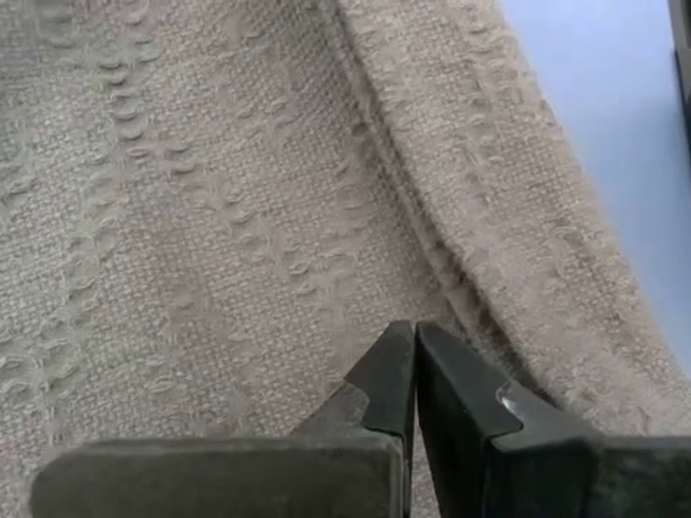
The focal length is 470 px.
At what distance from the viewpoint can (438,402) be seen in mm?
80

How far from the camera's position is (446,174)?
0.123 metres

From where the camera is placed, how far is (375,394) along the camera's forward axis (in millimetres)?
69

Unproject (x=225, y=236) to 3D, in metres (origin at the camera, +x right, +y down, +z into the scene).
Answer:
(-0.030, -0.006, 0.120)

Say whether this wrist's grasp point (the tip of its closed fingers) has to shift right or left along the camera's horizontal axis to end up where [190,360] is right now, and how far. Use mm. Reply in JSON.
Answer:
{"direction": "left", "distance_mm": 52}

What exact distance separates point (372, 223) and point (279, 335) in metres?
0.039

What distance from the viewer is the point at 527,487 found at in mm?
46

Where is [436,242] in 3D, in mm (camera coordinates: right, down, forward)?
(24, -4, 123)

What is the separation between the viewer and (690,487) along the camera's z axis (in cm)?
3.4

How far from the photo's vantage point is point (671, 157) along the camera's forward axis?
158 mm

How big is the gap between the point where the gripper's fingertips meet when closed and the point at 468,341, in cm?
2.2

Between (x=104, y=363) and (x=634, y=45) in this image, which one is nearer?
(x=104, y=363)

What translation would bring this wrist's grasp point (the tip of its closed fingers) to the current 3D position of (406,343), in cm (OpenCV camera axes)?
(-0.4, -0.4, -1.8)

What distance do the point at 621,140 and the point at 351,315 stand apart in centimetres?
11.5

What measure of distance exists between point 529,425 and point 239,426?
0.243 ft

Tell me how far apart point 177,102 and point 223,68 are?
0.67 inches

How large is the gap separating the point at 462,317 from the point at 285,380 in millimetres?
48

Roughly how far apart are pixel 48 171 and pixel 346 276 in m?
0.079

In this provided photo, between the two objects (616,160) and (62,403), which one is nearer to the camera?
(62,403)

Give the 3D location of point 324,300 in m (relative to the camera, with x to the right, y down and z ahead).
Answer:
(-0.005, 0.011, 0.121)

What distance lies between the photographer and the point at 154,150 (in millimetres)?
125

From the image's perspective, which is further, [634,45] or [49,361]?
[634,45]

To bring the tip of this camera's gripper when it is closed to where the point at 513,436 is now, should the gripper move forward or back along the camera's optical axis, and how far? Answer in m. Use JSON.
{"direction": "back", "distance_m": 0.052}

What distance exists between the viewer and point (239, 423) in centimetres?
11.2

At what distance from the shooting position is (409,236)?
12.7 cm
